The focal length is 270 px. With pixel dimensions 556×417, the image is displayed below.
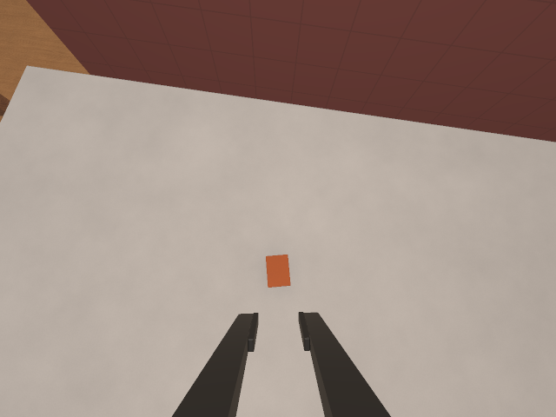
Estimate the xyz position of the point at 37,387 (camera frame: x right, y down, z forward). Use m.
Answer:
(-0.179, 0.134, 0.204)

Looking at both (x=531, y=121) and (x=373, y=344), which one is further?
(x=531, y=121)

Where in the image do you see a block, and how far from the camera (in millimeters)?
(278, 271), 221 millimeters

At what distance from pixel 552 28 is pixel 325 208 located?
0.24 metres

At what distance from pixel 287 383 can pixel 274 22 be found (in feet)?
1.04

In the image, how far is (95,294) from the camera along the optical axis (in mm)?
223

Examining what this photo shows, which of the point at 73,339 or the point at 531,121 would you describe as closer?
the point at 73,339

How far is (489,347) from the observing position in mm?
222

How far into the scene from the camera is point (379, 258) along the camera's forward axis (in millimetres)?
237

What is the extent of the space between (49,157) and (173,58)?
0.17 m

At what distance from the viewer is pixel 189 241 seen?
0.24 metres

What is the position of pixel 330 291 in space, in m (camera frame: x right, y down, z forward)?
(0.044, 0.069, 0.229)

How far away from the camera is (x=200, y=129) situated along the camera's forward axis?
0.26 meters

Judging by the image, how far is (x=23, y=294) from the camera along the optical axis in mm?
221

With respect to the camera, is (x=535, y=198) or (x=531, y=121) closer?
(x=535, y=198)

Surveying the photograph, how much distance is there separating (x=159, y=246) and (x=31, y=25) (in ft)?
6.23

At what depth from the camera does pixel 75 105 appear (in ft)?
0.88

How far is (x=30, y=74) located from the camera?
0.900 feet
